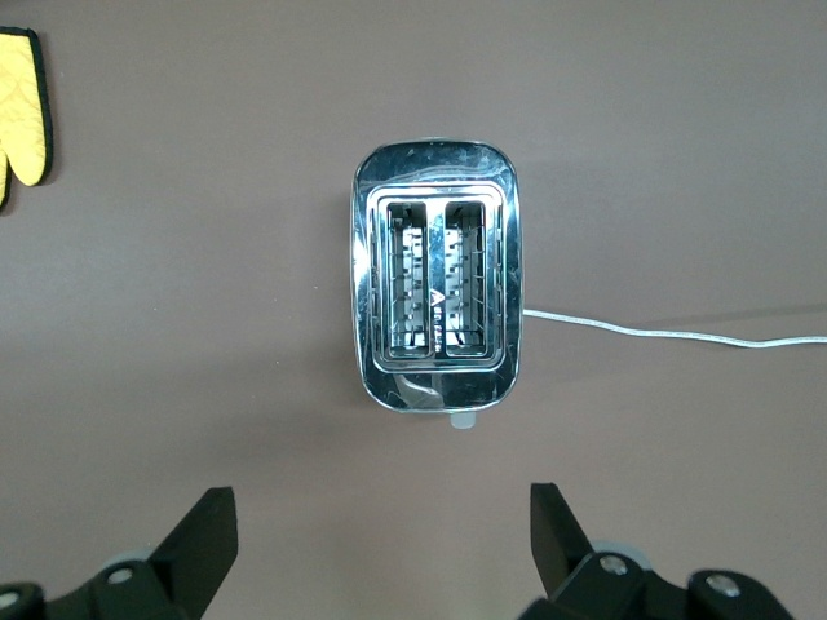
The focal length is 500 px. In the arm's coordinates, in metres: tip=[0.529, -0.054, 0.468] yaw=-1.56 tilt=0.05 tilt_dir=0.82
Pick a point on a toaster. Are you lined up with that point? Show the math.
Toaster: at (437, 292)
Where the gripper would land: (412, 348)
Gap right in the image: about 0.024 m
Gap up in the image: about 0.052 m
Image right, in the arm's axes = (cos(yaw), sin(yaw)) = (cos(-1.56), sin(-1.56)) = (0.011, -1.000)
Image up, in the arm's axes = (-sin(yaw), cos(yaw)) = (1.000, 0.011)
Move = gap right * image right + gap up * image up = 0.024 * (0.011, -1.000) + 0.052 * (1.000, 0.011) = (0.052, -0.023) m
New position = tip + move = (0.529, -0.054) + (0.052, -0.023) = (0.581, -0.077) m
Length of the move = sqrt(0.052^2 + (-0.023)^2) = 0.057 m
Lined up (within 0.02 m)? 0.057 >= 0.02, so no
